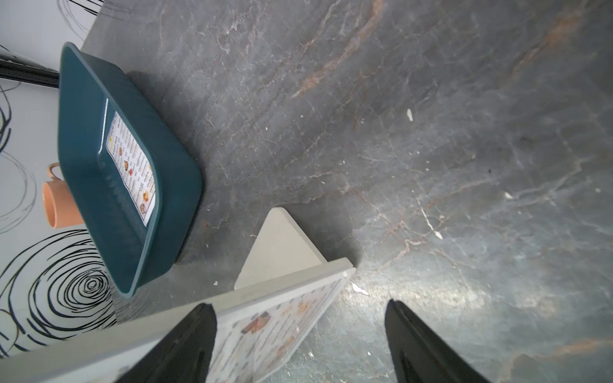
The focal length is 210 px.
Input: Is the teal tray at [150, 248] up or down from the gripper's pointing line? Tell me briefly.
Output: Move the gripper down.
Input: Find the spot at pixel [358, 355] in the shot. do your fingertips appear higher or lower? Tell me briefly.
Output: The fingertips are higher in the shot.
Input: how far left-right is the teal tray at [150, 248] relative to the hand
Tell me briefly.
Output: Looks like 19.2 cm left.
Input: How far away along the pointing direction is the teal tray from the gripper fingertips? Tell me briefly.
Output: Around 14.9 cm forward.
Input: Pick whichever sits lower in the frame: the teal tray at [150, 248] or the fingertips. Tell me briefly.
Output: The fingertips are lower in the frame.
